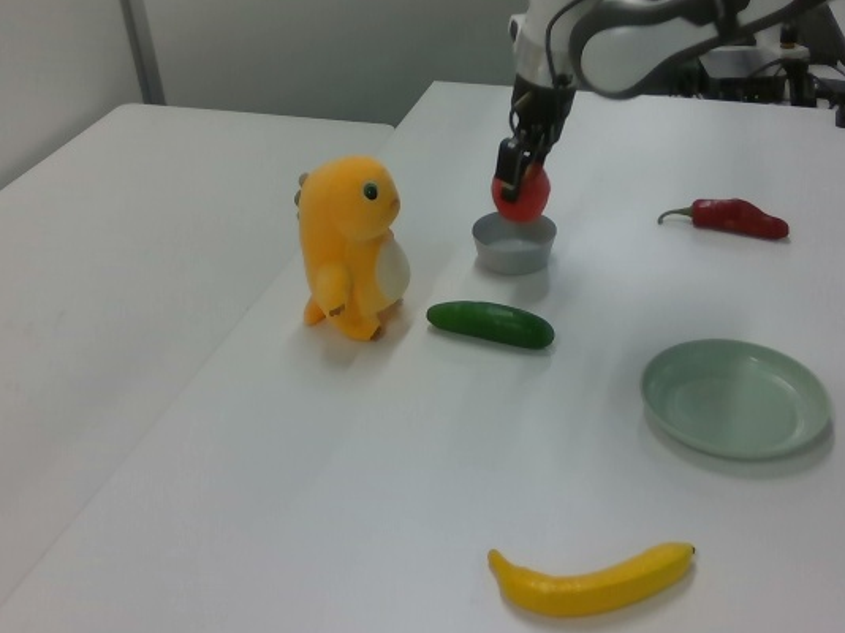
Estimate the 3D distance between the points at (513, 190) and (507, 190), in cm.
0.8
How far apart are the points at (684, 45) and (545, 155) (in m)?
0.342
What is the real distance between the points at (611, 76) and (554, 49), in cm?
13.0
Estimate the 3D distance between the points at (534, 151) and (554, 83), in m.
0.106
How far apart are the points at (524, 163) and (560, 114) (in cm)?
7.9
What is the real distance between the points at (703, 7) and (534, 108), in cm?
27.1
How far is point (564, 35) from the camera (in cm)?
108.3
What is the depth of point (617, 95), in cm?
101.5
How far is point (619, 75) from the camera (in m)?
0.984
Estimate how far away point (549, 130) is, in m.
1.224
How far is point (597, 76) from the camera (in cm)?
99.5
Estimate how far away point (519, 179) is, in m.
1.231
